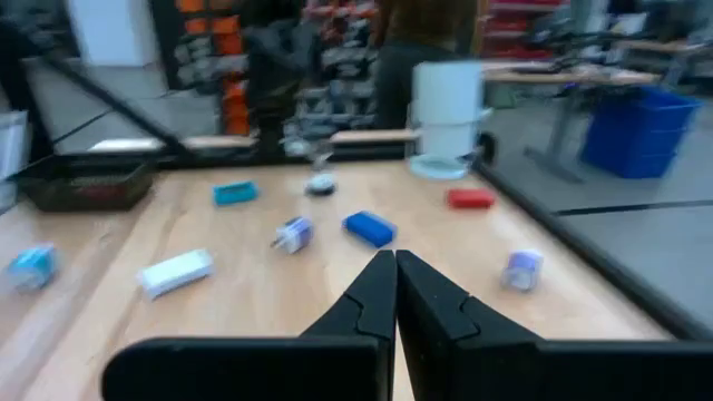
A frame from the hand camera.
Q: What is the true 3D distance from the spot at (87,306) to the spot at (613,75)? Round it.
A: approx. 300 cm
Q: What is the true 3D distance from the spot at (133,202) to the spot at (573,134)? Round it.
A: approx. 370 cm
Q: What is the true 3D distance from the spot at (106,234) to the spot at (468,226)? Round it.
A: approx. 47 cm
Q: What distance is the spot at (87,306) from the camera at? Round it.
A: approx. 34 cm
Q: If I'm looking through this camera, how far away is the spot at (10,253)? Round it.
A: approx. 41 cm
